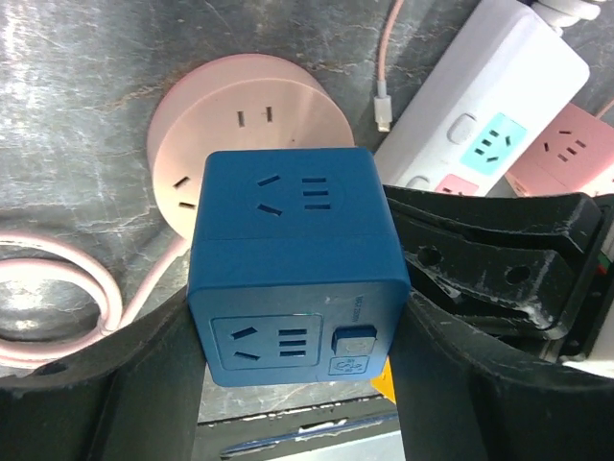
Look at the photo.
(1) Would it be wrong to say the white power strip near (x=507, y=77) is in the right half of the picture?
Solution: No.
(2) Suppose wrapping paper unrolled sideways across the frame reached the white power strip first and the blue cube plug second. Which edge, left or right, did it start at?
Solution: Right.
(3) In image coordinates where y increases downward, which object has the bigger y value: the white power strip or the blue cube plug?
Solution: The blue cube plug.
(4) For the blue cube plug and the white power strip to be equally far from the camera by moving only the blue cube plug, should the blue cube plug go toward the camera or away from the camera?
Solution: Away from the camera.
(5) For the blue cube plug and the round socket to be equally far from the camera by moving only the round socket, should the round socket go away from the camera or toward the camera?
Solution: Toward the camera.
